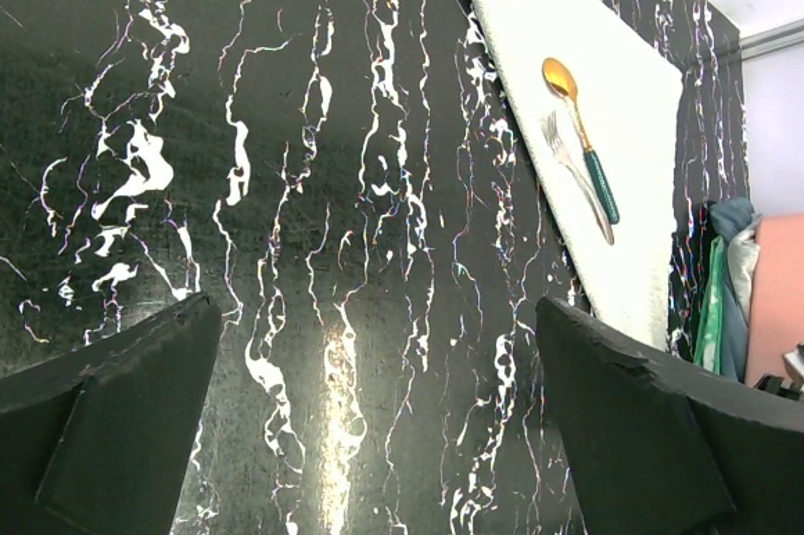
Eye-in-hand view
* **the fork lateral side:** right
